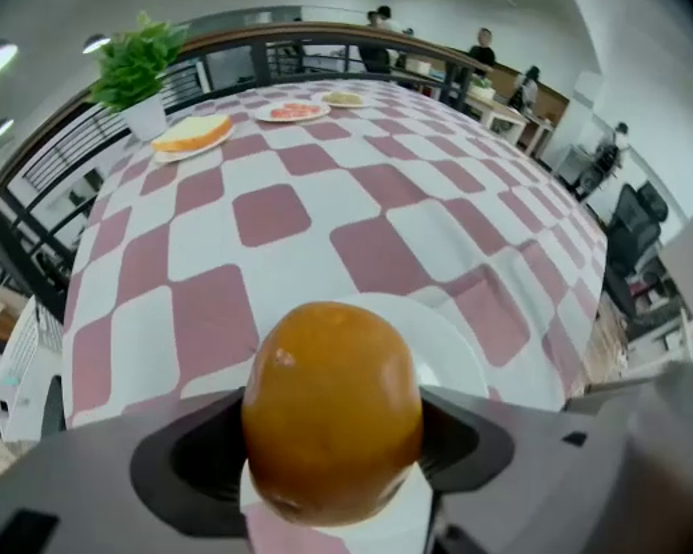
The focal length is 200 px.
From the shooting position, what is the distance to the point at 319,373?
75 mm

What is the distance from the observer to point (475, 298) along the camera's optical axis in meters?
0.162

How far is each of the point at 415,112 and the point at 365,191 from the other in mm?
423

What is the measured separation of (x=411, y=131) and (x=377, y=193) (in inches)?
9.86

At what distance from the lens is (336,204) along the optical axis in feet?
0.665

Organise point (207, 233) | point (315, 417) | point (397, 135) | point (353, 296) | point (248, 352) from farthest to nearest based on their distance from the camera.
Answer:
point (397, 135) → point (207, 233) → point (353, 296) → point (248, 352) → point (315, 417)

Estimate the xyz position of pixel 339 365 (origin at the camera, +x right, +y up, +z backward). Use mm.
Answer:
(-3, -36, -76)

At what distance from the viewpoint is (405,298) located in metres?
0.145

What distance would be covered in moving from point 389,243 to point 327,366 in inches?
5.32

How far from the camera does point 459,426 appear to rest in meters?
0.077

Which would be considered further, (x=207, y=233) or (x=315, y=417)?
(x=207, y=233)

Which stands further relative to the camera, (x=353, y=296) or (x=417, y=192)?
(x=417, y=192)

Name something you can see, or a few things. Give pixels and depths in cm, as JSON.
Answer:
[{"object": "white plate", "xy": [448, 342], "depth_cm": 13.1}]

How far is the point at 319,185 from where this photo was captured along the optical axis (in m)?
0.217

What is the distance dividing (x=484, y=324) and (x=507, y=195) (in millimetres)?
253

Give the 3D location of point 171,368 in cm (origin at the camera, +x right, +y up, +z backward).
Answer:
(-12.3, -6.4, -10.3)

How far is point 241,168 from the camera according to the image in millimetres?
228

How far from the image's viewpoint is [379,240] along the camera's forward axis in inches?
7.21
